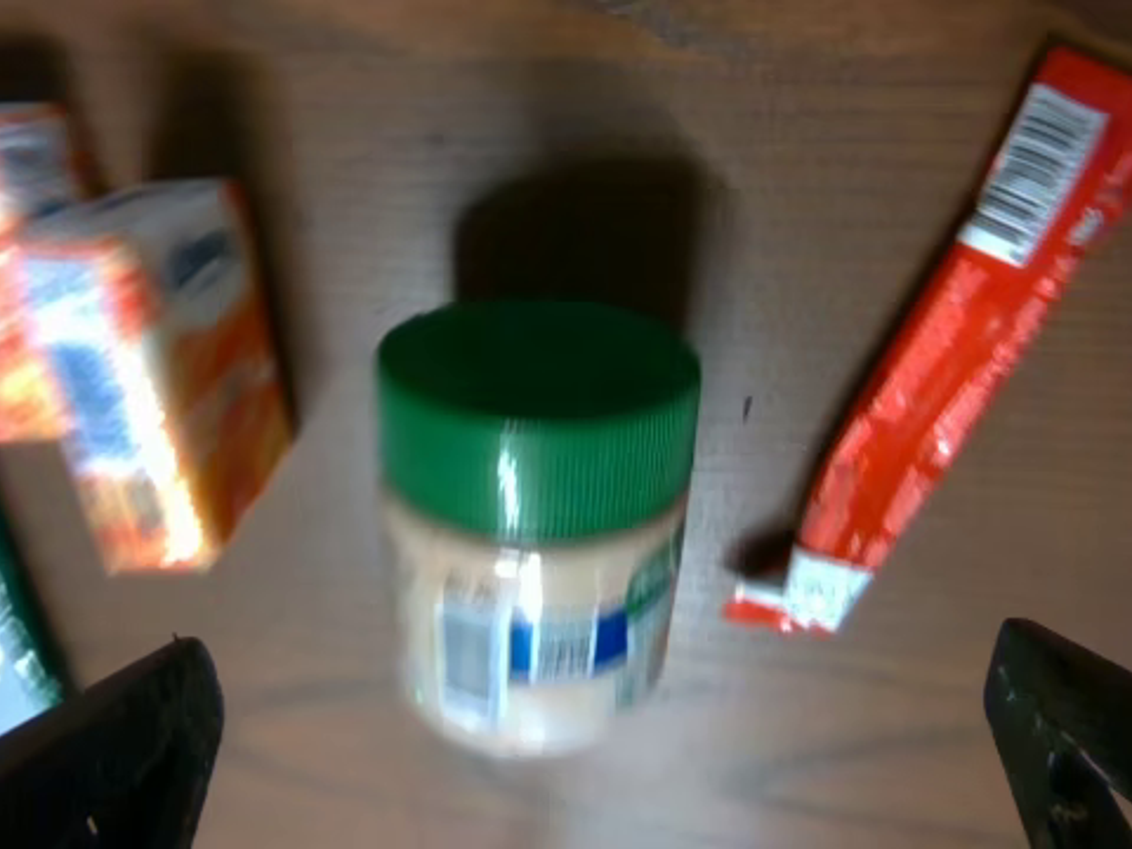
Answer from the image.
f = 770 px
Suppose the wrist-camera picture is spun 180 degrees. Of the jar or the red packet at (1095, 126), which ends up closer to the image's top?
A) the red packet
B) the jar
B
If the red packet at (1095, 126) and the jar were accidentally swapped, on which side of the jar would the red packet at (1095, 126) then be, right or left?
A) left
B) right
A
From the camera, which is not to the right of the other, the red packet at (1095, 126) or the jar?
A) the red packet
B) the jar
B
